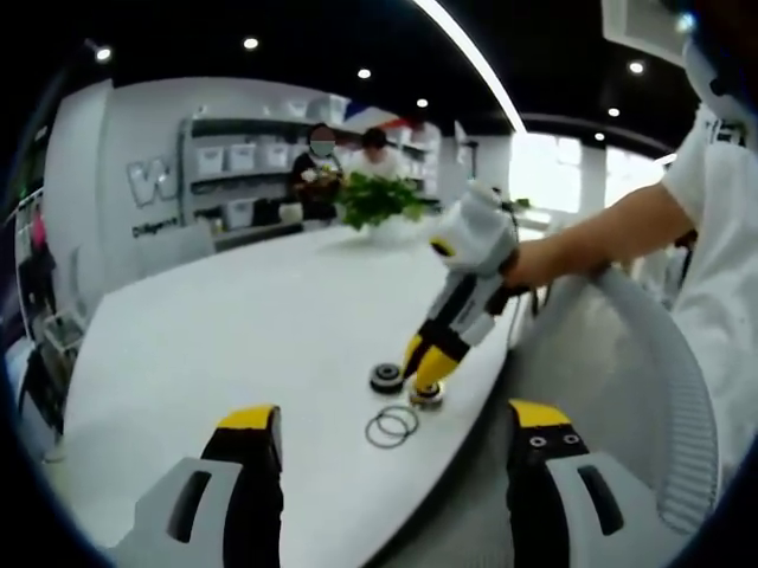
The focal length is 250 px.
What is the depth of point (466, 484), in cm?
17.8
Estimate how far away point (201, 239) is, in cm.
102.9
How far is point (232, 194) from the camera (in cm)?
219.0
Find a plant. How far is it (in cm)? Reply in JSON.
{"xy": [370, 200], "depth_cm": 89.9}
